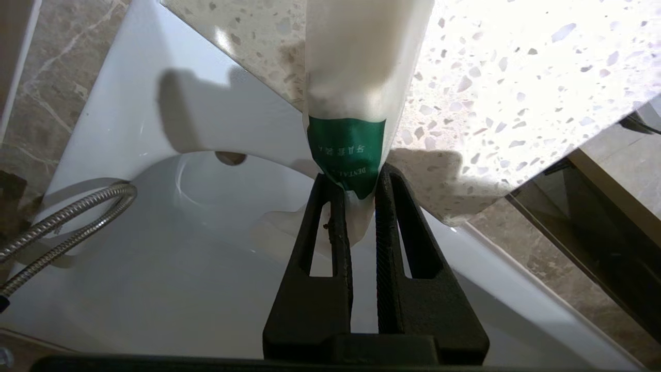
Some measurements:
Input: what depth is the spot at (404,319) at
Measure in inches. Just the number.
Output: 3.0
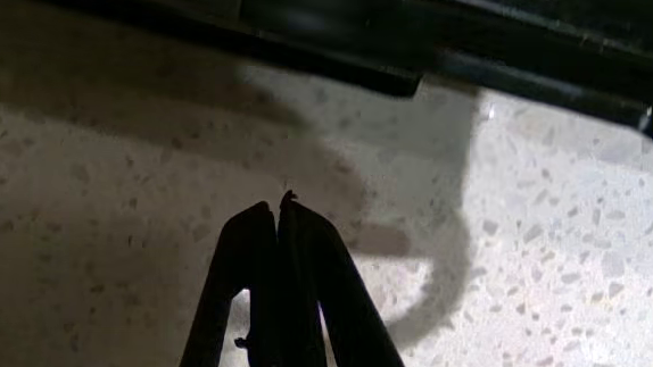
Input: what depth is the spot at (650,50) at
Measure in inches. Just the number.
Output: 6.2
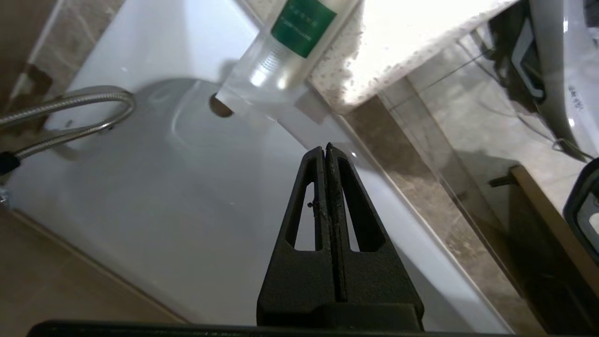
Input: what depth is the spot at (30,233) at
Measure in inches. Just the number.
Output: 23.2
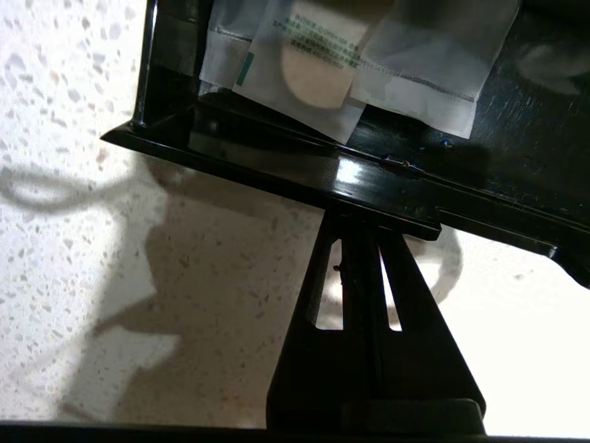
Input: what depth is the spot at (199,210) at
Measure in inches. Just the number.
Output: 6.6
